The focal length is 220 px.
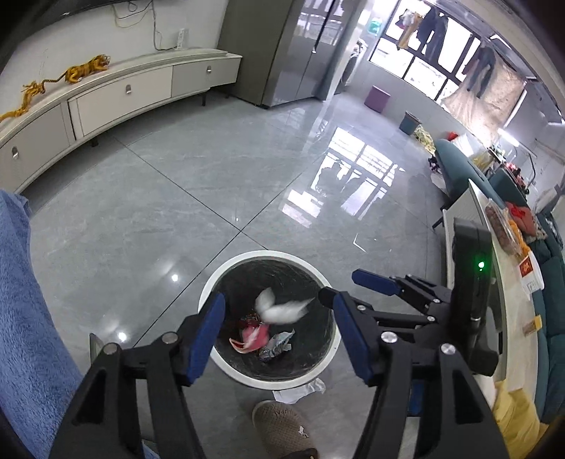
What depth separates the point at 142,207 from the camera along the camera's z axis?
0.675 meters

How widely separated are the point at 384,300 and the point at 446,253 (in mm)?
662

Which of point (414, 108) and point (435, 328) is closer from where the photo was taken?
point (435, 328)

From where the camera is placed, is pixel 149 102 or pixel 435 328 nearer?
pixel 435 328

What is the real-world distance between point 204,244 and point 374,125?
93.18 inches

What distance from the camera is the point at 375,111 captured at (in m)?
2.619

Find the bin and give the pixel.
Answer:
(268, 317)

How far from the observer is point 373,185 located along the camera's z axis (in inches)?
47.63

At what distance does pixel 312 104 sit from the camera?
5.914ft

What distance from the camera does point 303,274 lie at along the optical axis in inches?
16.58

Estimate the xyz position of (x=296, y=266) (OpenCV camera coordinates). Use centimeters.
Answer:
(3.4, 5.5, 41.9)

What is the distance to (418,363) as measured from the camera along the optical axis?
0.057 m

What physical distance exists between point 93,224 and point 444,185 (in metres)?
2.854

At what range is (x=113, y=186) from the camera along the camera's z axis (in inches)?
26.84

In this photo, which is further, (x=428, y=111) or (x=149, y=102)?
(x=428, y=111)

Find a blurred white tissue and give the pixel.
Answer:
(282, 307)

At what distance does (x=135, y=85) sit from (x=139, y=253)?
0.856 m

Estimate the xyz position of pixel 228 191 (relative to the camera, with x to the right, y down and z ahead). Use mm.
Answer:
(-205, -187, 837)

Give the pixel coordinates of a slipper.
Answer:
[282, 427]

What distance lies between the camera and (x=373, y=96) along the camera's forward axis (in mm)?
2469
